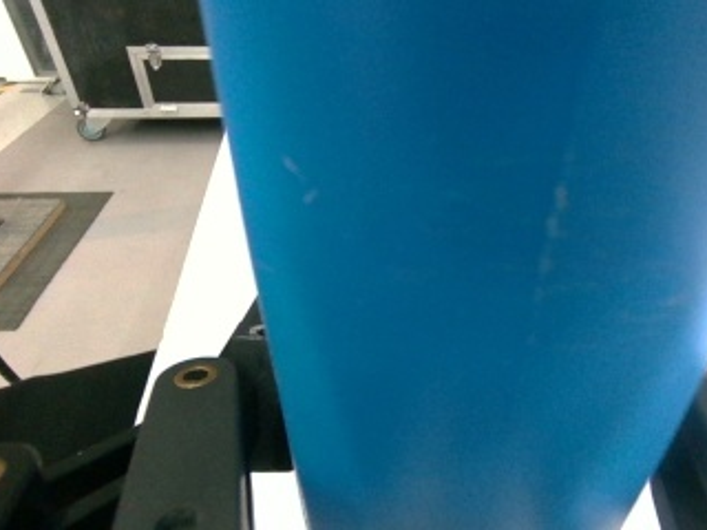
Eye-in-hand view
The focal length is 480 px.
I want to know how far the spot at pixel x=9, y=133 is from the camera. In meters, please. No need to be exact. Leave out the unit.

2.01

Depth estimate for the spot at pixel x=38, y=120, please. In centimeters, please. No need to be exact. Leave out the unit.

212

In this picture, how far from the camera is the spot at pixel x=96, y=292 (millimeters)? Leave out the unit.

1265

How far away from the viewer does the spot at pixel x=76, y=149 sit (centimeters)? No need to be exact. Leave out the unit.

191

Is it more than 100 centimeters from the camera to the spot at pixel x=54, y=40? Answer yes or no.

yes

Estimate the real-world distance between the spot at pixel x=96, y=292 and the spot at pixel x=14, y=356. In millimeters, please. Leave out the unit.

227

